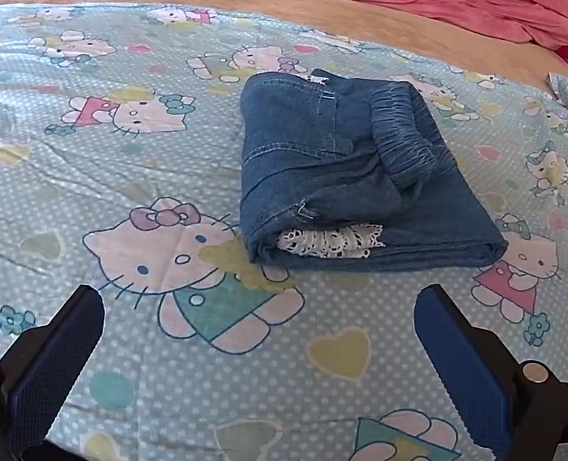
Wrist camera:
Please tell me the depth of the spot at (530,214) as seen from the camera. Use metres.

0.306 metres.

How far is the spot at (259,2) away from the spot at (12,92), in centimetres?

45.3 centimetres.

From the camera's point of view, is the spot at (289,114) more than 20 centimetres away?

Yes.

